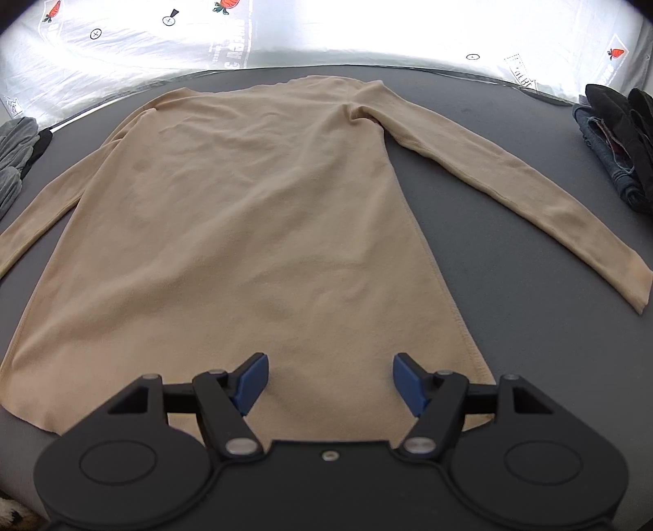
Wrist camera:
**Work out how far the spot at (445, 152) is from the camera's viewpoint. Tell me briefly.**
Looks like 29.1 centimetres.

**Which is the more faraway one, the spot at (361, 403) or the spot at (276, 500)? Tell me briefly.**
The spot at (361, 403), I'd say.

**How far from the camera would you say the spot at (141, 436) is? Tell me briefly.**
5.1 centimetres from the camera.

**Find the depth of the spot at (401, 300). Tell me briefly.**
That's 18.8 centimetres.

**distance camera the spot at (240, 254)
Tell me briefly.**
It's 21.0 centimetres away.

